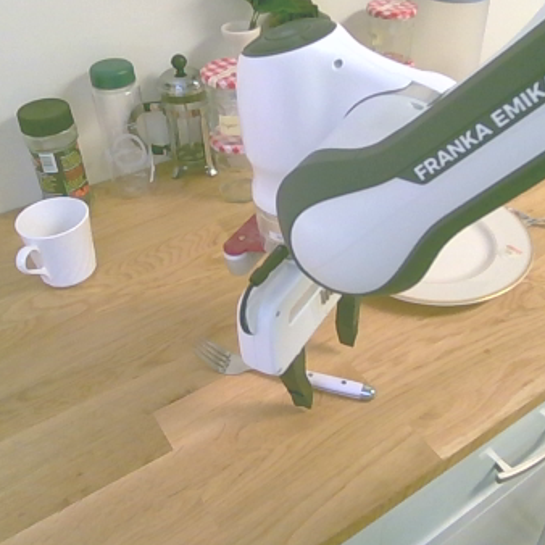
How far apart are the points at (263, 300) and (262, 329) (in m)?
0.023
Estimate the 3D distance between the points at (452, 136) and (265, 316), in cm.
23.0
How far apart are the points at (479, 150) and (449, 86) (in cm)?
13.3
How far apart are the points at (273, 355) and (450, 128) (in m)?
0.260
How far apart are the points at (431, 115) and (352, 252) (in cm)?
8.6
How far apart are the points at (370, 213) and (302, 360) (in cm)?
25.7
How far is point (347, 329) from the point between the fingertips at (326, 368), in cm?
4.5
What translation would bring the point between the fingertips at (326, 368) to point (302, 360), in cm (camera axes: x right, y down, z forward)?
-2.5, -2.4, -8.0
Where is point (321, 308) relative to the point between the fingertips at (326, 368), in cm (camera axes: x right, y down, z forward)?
-0.8, -7.1, -9.0
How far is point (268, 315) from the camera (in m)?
0.480
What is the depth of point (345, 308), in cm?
63.6
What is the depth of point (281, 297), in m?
0.486
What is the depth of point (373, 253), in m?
0.348
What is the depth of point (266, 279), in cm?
49.1
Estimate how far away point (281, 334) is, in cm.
50.0
